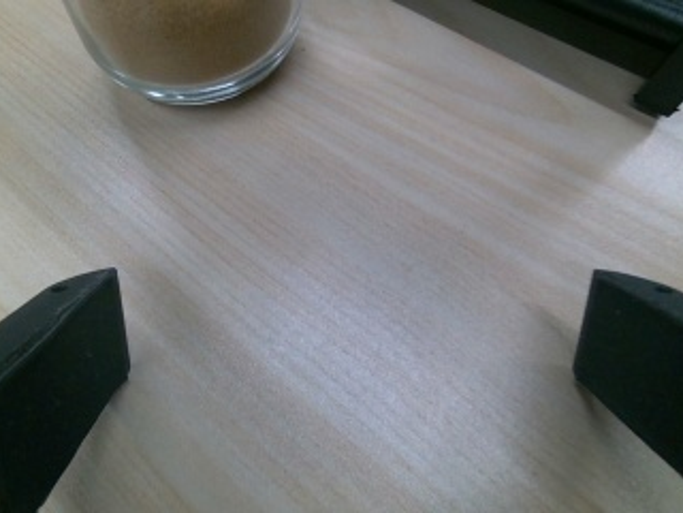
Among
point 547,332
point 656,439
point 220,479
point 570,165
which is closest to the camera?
point 656,439

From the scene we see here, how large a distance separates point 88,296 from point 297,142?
0.320 feet

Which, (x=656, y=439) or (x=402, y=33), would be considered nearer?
(x=656, y=439)

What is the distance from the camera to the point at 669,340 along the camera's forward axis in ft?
0.255

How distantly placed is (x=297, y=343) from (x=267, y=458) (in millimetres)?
31

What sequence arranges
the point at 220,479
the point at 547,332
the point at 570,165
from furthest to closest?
the point at 570,165, the point at 547,332, the point at 220,479

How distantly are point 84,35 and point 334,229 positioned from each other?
0.331 feet

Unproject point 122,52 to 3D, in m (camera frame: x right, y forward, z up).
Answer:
(-0.067, 0.136, 0.062)

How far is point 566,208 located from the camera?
15.3 centimetres

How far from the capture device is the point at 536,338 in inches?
5.27

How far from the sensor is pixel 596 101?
6.79 inches

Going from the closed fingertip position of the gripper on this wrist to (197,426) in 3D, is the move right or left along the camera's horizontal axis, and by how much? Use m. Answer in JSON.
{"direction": "left", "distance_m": 0.038}

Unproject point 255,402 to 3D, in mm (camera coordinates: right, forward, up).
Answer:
(-23, 122, -39)

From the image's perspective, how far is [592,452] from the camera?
0.122 meters

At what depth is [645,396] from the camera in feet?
0.272

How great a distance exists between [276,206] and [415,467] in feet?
0.279

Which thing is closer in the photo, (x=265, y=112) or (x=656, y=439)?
(x=656, y=439)

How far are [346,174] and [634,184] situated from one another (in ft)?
0.309

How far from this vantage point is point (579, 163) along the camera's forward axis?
0.160 metres

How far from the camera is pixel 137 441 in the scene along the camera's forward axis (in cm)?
11.6

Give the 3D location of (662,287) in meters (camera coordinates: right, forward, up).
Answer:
(0.057, 0.087, -0.006)

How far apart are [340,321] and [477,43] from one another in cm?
12.4

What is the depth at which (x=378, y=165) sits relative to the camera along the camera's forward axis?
156 mm

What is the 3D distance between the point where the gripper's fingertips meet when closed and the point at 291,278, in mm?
30

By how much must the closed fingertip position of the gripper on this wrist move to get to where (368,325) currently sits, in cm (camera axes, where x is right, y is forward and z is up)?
(0.7, 2.0, -1.3)

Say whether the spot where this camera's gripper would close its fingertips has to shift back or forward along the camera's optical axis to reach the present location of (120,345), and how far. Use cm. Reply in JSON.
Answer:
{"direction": "back", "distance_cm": 2.2}

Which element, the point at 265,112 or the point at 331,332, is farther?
the point at 265,112
